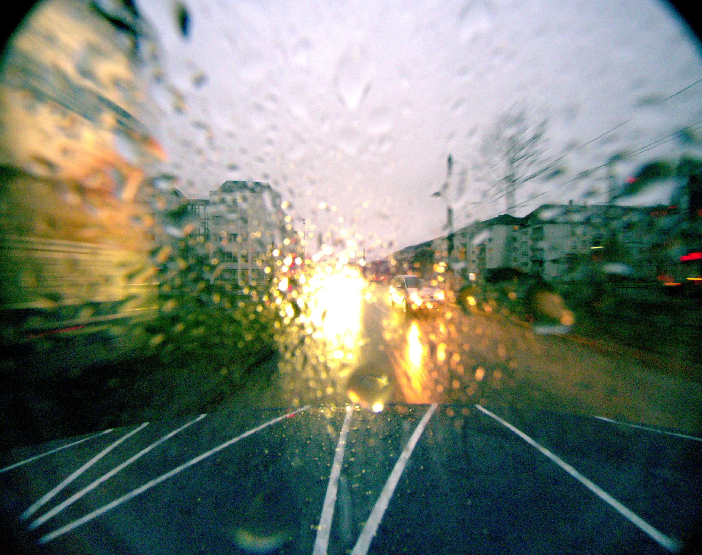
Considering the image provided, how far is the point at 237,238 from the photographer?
52.2 metres

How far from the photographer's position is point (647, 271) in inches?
2436

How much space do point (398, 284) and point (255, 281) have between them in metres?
44.1

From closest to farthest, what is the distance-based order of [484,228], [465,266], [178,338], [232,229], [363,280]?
[178,338] < [232,229] < [363,280] < [484,228] < [465,266]

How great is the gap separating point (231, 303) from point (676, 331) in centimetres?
1603

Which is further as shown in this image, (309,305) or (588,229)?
(588,229)

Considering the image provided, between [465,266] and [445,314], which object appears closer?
[445,314]

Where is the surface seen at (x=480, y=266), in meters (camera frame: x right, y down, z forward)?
(35.51, -3.88, 68.59)

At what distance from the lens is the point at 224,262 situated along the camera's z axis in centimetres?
4929

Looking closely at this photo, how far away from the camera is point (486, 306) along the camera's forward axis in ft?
38.3

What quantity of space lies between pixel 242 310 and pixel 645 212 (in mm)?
40731

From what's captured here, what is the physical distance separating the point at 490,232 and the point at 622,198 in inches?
2163

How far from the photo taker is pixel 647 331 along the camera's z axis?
2.05 m

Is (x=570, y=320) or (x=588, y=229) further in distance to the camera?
(x=588, y=229)

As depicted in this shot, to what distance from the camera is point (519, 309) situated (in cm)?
1097

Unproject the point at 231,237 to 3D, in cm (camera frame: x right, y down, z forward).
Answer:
(-2543, -903, 5186)

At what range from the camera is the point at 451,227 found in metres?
14.3

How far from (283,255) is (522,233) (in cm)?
6034

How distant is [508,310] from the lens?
1072 cm

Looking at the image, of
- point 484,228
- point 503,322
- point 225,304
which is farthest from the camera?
point 484,228

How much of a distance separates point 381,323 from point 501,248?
66070mm

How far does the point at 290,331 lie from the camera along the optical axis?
24.0 feet

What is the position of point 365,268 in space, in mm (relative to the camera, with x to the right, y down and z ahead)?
(2832, -2430, 53467)
